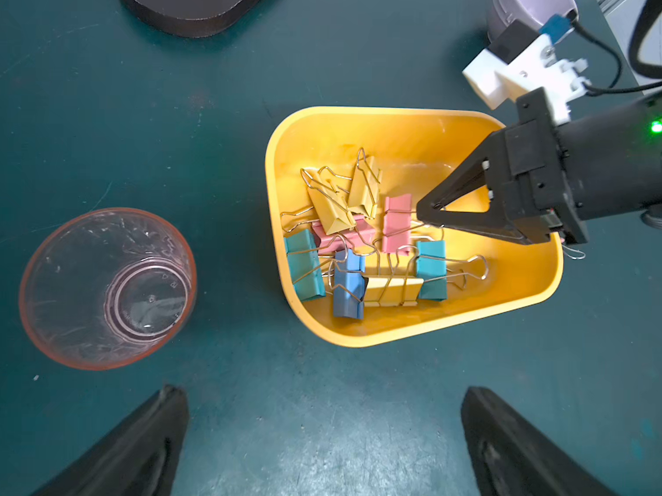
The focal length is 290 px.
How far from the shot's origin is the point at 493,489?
84 mm

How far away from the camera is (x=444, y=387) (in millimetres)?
263

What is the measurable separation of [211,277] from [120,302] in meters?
0.06

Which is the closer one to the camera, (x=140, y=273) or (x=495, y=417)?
(x=495, y=417)

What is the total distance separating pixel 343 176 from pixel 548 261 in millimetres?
192

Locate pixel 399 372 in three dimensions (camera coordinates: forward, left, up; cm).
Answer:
(25.4, -5.8, -9.8)

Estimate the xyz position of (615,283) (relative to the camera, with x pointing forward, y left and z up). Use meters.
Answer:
(0.362, -0.341, -0.040)

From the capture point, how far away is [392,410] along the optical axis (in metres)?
0.24

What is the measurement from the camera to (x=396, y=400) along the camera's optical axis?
0.813 ft

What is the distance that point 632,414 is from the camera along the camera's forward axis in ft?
1.04

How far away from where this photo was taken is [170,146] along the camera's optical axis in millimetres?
243

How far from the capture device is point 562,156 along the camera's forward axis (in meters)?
0.17

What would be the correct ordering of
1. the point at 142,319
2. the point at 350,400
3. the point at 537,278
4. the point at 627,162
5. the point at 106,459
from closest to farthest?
the point at 106,459, the point at 627,162, the point at 142,319, the point at 350,400, the point at 537,278

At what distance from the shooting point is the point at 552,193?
16.1 centimetres

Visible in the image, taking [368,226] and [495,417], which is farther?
[368,226]

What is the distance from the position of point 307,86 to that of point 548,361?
1.174ft

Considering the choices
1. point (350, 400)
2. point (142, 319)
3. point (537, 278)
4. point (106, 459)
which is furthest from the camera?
point (537, 278)

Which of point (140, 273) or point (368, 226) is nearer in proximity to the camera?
point (140, 273)

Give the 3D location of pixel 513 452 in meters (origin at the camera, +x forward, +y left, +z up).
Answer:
(0.074, -0.044, -0.047)

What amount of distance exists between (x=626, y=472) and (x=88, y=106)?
0.58 m

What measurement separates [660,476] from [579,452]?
0.10 metres

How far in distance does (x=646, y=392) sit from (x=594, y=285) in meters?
0.11

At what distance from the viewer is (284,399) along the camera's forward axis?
0.22 meters
